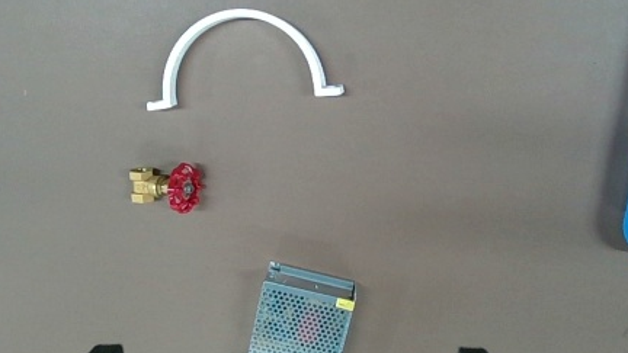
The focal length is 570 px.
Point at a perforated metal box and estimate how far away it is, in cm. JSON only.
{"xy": [307, 305], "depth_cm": 59.4}
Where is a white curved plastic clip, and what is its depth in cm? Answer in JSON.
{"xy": [323, 90], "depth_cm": 55.2}
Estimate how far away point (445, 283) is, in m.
0.615
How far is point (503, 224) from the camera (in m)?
0.598
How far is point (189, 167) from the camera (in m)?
0.580
